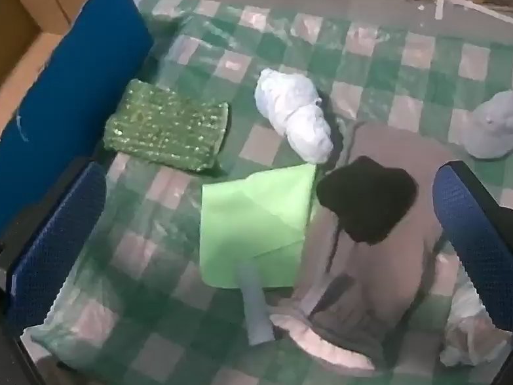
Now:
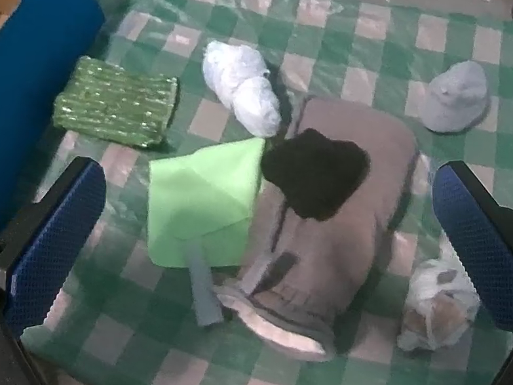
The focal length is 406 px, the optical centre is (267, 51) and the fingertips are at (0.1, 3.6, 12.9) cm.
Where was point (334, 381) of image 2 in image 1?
out of view
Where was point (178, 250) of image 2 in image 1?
[230, 271]
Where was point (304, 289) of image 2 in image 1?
[358, 309]
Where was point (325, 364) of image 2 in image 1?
[372, 379]
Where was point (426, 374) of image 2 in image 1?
out of view
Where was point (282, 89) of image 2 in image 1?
[333, 117]
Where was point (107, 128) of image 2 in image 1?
[159, 151]
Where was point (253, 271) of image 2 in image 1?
[312, 292]
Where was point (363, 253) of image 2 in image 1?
[412, 274]
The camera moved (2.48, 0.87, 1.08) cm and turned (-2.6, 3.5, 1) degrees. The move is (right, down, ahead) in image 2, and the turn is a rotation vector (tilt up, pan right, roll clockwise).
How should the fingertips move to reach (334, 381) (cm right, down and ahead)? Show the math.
Match in image 1: out of view, so can't triangulate
Estimated depth ~ 20.6 cm
Right of the camera ~ 4.6 cm
Down from the camera ~ 22.5 cm
From the fingertips = (right, down, depth) - fingertips = (4.6, 22.5, 20.6) - (0.1, 3.6, 12.9) = (4.5, 18.9, 7.7) cm
Between the fingers? no
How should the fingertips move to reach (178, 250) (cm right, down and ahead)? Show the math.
Match in image 1: (230, 271)
Lens distortion: too large to triangulate
Estimated depth ~ 28.3 cm
Right of the camera ~ -6.9 cm
Down from the camera ~ 15.4 cm
From the fingertips = (right, down, depth) - fingertips = (-6.9, 15.4, 28.3) - (0.1, 3.6, 12.9) = (-7.0, 11.8, 15.4) cm
Between the fingers? no
